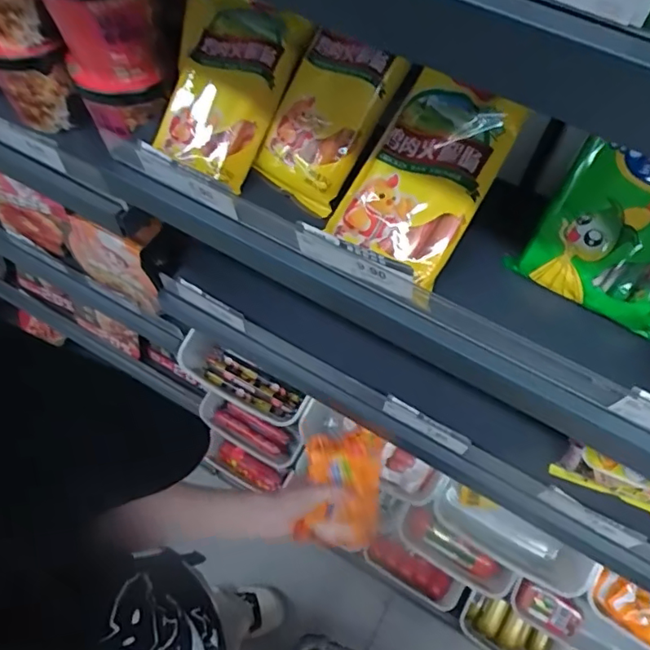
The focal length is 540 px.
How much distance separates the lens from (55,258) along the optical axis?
0.858m

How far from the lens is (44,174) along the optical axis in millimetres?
587

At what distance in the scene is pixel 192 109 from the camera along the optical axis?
0.461 meters

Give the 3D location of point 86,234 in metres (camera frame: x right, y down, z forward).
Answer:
(-0.315, -0.120, 0.720)

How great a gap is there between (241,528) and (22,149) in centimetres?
46.5

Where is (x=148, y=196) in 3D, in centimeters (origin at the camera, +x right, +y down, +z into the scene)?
(-15.7, -11.5, 48.5)

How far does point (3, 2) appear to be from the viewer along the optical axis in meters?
0.483

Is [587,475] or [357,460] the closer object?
[587,475]

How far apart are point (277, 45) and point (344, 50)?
5.6 cm

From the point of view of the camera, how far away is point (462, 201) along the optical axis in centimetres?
41.0

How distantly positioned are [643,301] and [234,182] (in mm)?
345

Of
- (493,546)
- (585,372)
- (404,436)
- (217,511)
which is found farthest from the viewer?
(493,546)

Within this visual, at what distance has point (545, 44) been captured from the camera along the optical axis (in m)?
0.220

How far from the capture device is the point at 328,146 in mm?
452

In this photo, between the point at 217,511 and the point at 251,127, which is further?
the point at 217,511

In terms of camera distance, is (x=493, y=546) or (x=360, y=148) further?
(x=493, y=546)

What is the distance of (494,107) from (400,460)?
50.5 cm

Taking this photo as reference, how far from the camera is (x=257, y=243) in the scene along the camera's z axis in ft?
1.514

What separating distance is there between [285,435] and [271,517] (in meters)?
0.451

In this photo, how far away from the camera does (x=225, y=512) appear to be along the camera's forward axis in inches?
22.45

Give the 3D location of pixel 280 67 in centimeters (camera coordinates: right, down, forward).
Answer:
(-3.7, -21.6, 44.8)

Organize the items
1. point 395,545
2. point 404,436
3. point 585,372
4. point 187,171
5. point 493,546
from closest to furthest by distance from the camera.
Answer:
1. point 585,372
2. point 187,171
3. point 404,436
4. point 493,546
5. point 395,545

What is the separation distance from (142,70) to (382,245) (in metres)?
0.282
